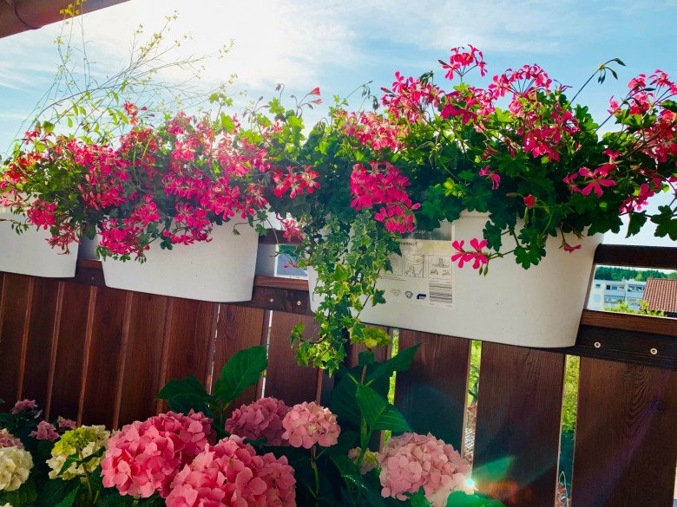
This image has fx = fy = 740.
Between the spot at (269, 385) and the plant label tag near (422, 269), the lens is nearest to the plant label tag near (422, 269).
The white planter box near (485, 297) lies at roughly 1.32 metres from the camera.
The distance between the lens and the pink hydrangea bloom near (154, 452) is 1.25 metres.
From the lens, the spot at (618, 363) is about 1.35 metres away.
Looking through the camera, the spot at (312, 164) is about 1.40 metres away.
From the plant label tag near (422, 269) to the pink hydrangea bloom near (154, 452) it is 0.58 metres.
